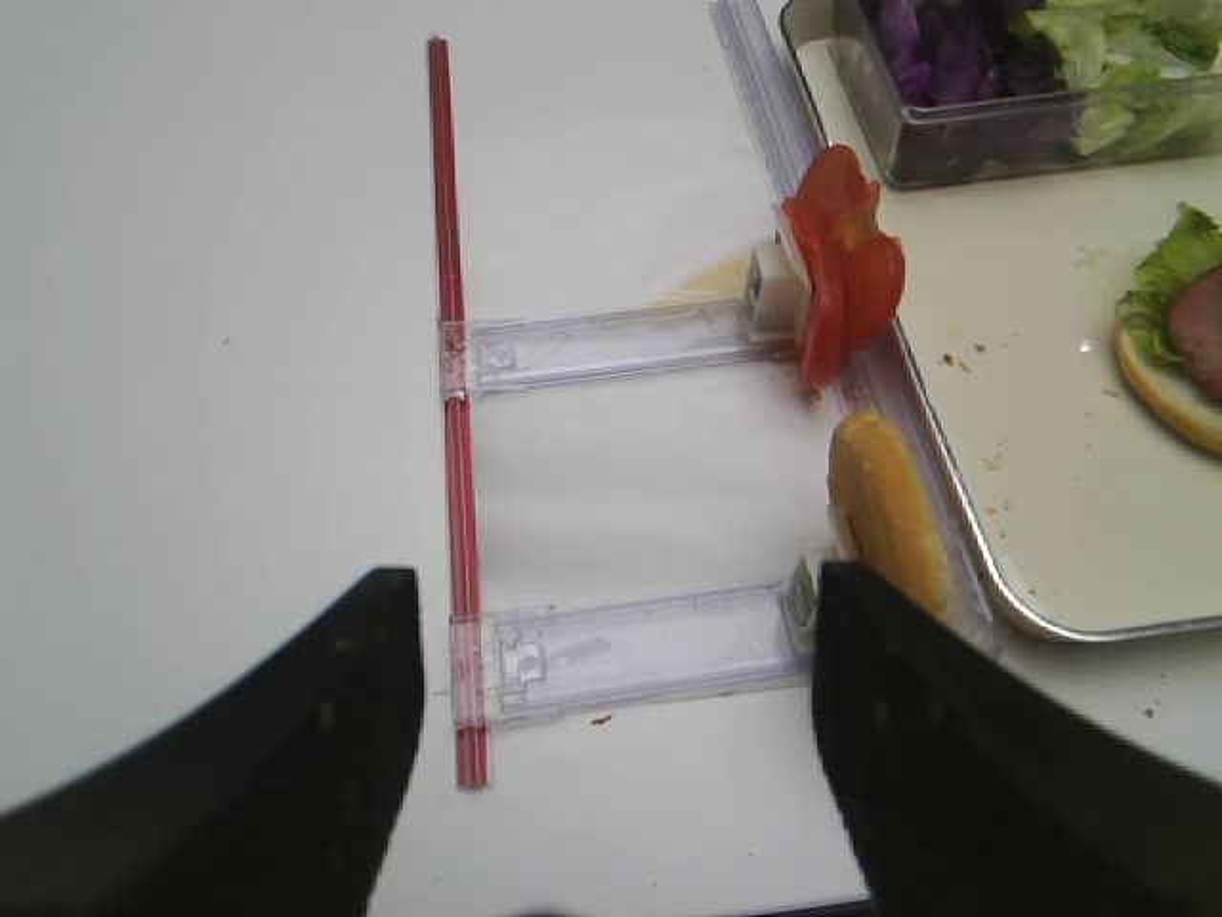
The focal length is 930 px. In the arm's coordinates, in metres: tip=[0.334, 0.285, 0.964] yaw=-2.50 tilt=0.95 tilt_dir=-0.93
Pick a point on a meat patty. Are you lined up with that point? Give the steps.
Meat patty: at (1194, 319)
Where the gripper would land if it went straight down: (617, 869)
Error right in the image ≈ 0.230 m
Error up in the image ≈ 0.189 m
Image right, in the arm's axes = (cos(yaw), sin(yaw)) = (cos(-2.50), sin(-2.50)) = (-0.801, -0.598)
Image up, in the arm's axes = (-sin(yaw), cos(yaw)) = (0.598, -0.801)
Move = error right × image right + error up × image up = 0.230 × (-0.801, -0.598) + 0.189 × (0.598, -0.801) = (-0.071, -0.289) m
Goal = tip + move = (0.334, 0.285) + (-0.071, -0.289) = (0.263, -0.004) m
Length of the move = √((-0.071)² + (-0.289)²) = 0.298 m
Lined up (within 0.02 m)? 0.298 ≥ 0.02, so no
